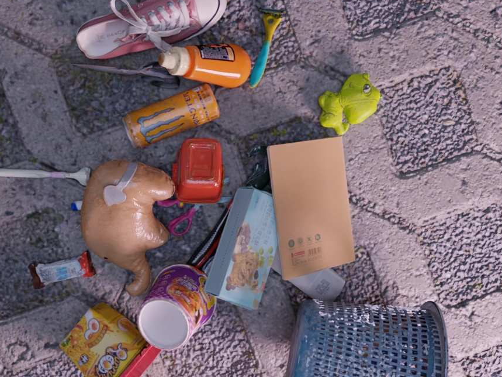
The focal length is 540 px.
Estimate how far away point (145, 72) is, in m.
0.84
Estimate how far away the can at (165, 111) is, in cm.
83.7
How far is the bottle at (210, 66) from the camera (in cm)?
80.4
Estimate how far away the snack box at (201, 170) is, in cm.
82.0
